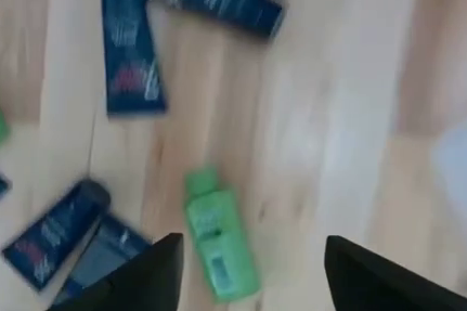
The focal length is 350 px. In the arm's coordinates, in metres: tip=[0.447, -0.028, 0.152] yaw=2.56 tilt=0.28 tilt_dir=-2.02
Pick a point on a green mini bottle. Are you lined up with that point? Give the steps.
Green mini bottle: pixel (215, 221)
Where the gripper would land: (242, 196)
Offset right in the picture ≈ -0.021 m
Offset up in the picture ≈ -0.016 m
Picture right, in the arm's axes = (cos(yaw), sin(yaw)) = (cos(2.56), sin(2.56)) = (-0.836, 0.549)
Picture up, in the arm's axes = (-sin(yaw), cos(yaw)) = (-0.549, -0.836)
Move = offset right × picture right + offset up × picture up = -0.021 × (-0.836, 0.549) + (-0.016) × (-0.549, -0.836) = (0.026, 0.002) m
New position = tip + move = (0.447, -0.028) + (0.026, 0.002) = (0.473, -0.026) m
Length of the move = √(0.026² + 0.002²) = 0.026 m
Lined up (within 0.02 m)? 0.026 ≥ 0.02, so no
